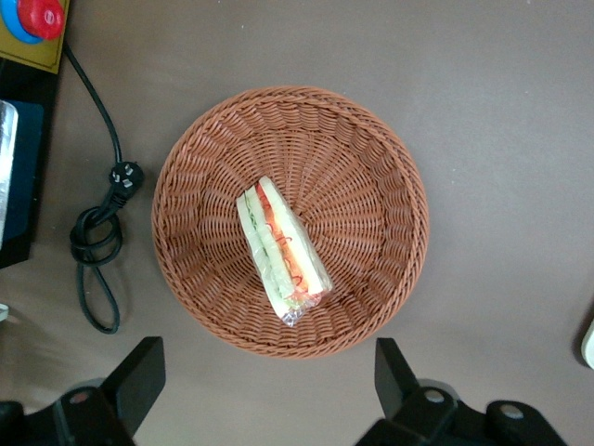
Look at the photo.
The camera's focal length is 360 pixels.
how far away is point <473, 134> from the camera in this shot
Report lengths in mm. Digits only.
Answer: 401
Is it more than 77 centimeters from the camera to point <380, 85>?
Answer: No
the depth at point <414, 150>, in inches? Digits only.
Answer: 16.1
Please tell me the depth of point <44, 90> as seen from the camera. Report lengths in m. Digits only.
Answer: 0.390
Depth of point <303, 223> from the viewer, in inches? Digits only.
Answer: 16.4
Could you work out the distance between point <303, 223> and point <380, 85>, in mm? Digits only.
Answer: 176
